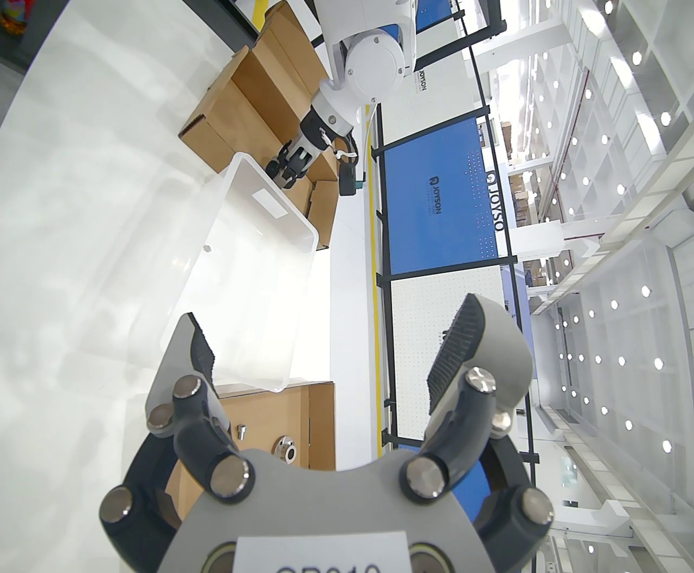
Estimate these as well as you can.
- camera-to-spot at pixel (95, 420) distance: 25.2 cm
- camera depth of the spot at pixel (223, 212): 41.8 cm
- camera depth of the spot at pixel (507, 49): 281.2 cm
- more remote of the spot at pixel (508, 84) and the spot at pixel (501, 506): the spot at pixel (508, 84)
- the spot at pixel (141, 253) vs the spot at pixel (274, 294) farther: the spot at pixel (274, 294)
